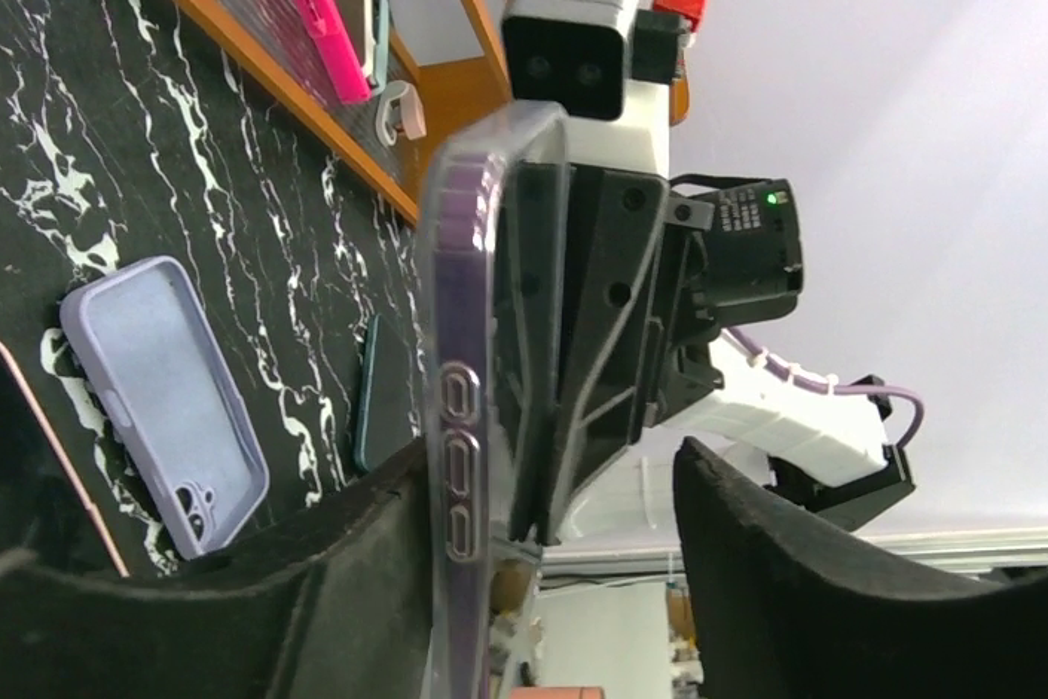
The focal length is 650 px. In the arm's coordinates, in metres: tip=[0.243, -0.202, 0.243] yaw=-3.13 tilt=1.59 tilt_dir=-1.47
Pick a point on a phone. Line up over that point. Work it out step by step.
Phone: pixel (24, 506)
Going straight down, the gripper lands: left of the picture
Offset right in the picture ≈ 0.056 m
Offset up in the picture ≈ 0.039 m
Picture right, in the arm's axes = (cos(yaw), sin(yaw)) = (cos(-3.13), sin(-3.13)) = (-1.000, -0.012)
Picture up, in the arm's axes = (-sin(yaw), cos(yaw)) = (0.012, -1.000)
Move = offset right · picture right + offset up · picture up = 0.056 · (-1.000, -0.012) + 0.039 · (0.012, -1.000) = (-0.056, -0.040) m
Target = tip + move = (0.243, -0.202) + (-0.056, -0.040) = (0.187, -0.242) m
Length of the move = √((-0.056)² + (-0.040)²) = 0.069 m
Lined up already (within 0.02 m)? 0.069 ≥ 0.02, so no
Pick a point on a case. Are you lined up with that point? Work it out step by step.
Case: pixel (134, 319)
Going straight down, the gripper lands: left of the picture
Offset right in the picture ≈ 0.050 m
Offset up in the picture ≈ 0.141 m
Picture right, in the arm's axes = (cos(yaw), sin(yaw)) = (cos(-3.13), sin(-3.13)) = (-1.000, -0.012)
Picture up, in the arm's axes = (-sin(yaw), cos(yaw)) = (0.012, -1.000)
Move = offset right · picture right + offset up · picture up = 0.050 · (-1.000, -0.012) + 0.141 · (0.012, -1.000) = (-0.048, -0.142) m
Target = tip + move = (0.243, -0.202) + (-0.048, -0.142) = (0.195, -0.344) m
Length of the move = √((-0.048)² + (-0.142)²) = 0.150 m
Lined up (within 0.02 m)? 0.150 ≥ 0.02, so no
